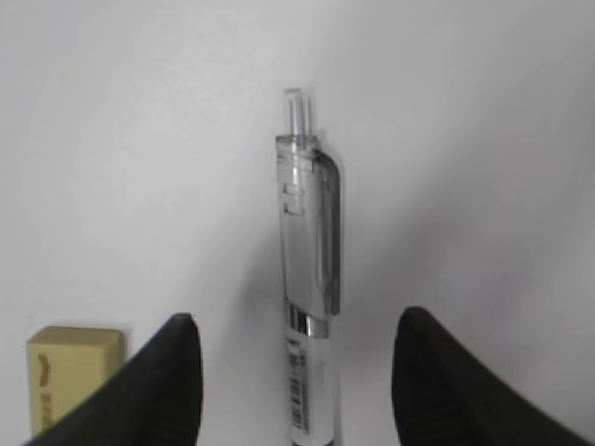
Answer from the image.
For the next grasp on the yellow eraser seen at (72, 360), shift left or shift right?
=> Left, that's it.
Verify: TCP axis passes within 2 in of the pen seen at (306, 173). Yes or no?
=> Yes
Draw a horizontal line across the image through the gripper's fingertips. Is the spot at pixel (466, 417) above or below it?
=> In the image, the spot at pixel (466, 417) is below the gripper's fingertips.
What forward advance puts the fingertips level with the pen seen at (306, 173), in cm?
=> Looks like 4.0 cm.
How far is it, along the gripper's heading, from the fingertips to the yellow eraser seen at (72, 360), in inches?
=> The yellow eraser seen at (72, 360) is 1.0 in ahead.
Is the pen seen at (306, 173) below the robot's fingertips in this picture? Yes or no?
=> No.
